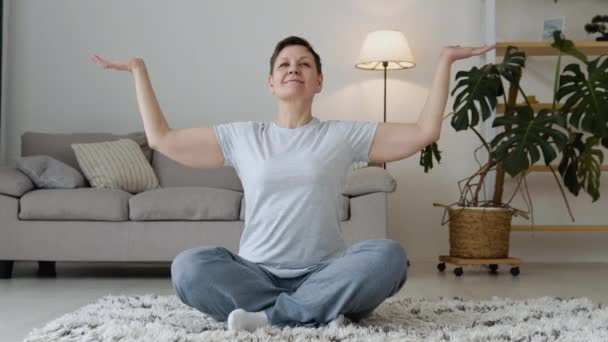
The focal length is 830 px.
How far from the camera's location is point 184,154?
2.30 m

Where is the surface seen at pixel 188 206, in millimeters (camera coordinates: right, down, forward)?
(-572, 176, 4086)

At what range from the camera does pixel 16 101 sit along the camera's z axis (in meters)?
5.31

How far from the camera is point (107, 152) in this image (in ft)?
15.1

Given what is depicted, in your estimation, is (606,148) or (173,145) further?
(606,148)

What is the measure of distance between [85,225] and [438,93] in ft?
8.12

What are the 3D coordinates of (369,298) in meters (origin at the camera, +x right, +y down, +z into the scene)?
(0.17, 0.33, 2.13)

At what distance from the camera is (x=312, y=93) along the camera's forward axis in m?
2.28

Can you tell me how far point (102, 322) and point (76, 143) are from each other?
2584mm

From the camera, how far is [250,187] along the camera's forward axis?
2.24 metres

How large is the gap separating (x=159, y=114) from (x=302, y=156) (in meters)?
0.42

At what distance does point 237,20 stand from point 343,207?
1.84m

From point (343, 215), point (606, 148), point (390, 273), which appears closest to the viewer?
point (390, 273)

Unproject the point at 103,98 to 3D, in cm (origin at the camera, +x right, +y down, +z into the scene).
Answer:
(-130, -47, 535)

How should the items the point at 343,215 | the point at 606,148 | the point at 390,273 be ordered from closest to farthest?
the point at 390,273 → the point at 343,215 → the point at 606,148

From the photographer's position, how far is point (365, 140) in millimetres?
2264

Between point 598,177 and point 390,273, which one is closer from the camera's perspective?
point 390,273

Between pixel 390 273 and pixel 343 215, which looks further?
pixel 343 215

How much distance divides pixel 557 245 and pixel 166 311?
3480 millimetres

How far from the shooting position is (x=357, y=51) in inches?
213

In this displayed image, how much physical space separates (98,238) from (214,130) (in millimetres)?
1967

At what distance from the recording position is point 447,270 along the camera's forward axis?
4676 mm

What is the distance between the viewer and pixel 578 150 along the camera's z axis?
464 centimetres
